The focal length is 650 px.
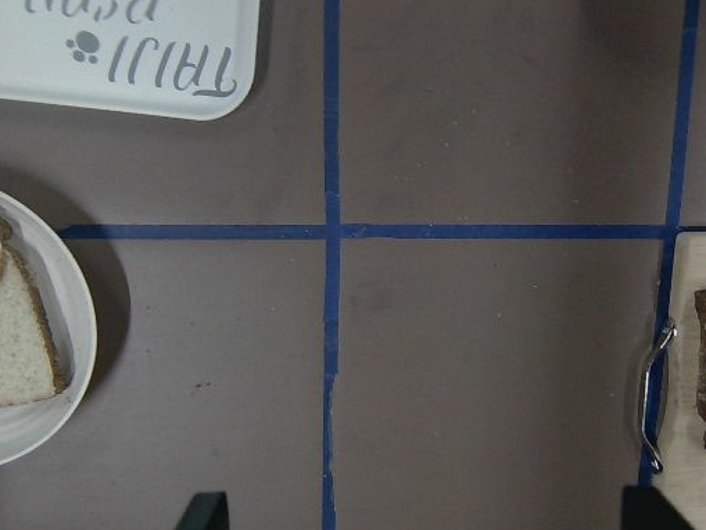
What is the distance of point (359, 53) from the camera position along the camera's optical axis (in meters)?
0.419

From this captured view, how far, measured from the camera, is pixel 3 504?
46.9 cm

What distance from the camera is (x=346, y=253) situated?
0.442m

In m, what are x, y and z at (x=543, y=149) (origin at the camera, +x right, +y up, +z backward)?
(0.128, 0.078, -0.433)

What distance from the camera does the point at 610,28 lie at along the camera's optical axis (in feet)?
1.378

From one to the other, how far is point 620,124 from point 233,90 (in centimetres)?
25.8

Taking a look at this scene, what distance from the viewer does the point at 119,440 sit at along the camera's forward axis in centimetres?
46.3

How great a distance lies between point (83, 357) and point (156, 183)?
4.89 inches

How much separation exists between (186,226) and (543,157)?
9.63 inches

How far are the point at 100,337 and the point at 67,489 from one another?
0.384ft

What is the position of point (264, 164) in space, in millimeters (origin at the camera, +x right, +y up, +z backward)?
(-59, 67, -430)

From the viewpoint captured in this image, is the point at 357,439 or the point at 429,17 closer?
the point at 429,17

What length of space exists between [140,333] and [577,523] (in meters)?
0.352

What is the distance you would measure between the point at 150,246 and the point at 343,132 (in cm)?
15.0

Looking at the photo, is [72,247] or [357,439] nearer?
[72,247]

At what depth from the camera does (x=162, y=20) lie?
41.1cm

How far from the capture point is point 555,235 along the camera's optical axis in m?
0.444

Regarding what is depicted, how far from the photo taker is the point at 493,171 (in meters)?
0.435

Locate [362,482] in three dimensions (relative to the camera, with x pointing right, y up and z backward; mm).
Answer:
(7, -160, -473)

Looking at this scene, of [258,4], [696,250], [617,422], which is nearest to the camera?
[258,4]

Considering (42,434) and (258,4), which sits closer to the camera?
(258,4)

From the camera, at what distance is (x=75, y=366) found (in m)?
0.440

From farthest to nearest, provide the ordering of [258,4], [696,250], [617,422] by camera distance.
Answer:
1. [617,422]
2. [696,250]
3. [258,4]
